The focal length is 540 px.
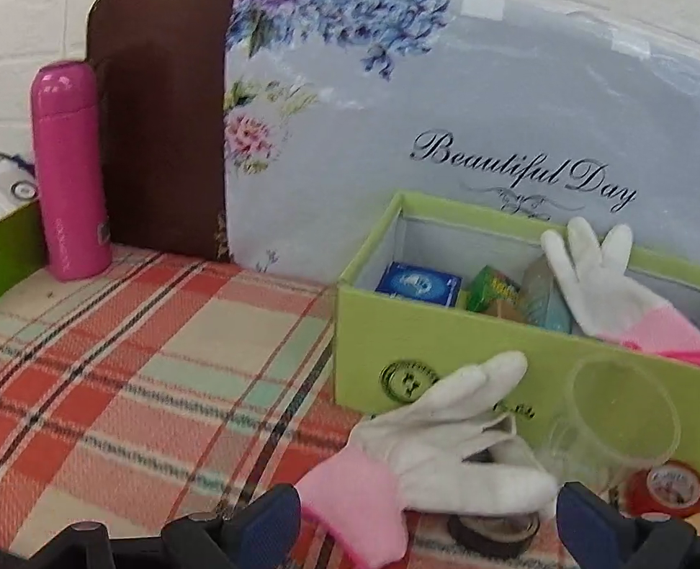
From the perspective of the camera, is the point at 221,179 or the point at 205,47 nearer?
the point at 205,47

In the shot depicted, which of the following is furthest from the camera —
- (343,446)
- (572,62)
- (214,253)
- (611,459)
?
(214,253)

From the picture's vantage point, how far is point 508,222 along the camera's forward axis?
0.395 meters

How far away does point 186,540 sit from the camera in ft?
0.284

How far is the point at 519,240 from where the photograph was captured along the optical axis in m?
0.397

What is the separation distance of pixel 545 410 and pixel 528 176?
182mm

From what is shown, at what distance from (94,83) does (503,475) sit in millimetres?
436

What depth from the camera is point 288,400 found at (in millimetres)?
329

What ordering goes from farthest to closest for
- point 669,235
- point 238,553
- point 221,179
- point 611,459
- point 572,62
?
point 221,179, point 669,235, point 572,62, point 611,459, point 238,553

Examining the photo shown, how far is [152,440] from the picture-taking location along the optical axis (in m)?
0.293

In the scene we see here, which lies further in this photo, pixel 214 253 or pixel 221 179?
pixel 214 253

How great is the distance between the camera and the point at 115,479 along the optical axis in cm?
26.6

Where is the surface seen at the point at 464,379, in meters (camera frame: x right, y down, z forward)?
(0.056, 0.047, 0.258)

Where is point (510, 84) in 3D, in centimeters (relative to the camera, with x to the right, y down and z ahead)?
(10.9, -14.5, 35.1)

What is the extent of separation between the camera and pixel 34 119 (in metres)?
0.387

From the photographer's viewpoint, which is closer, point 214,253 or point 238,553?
point 238,553

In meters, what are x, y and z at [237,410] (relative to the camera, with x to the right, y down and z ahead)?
(-0.071, 0.075, 0.319)

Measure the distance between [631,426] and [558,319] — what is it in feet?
0.304

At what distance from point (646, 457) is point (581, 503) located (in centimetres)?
14.7

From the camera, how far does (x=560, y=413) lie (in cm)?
23.6

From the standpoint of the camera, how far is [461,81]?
0.359 m

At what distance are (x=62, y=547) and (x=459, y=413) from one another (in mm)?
222

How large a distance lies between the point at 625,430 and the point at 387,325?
0.144 metres
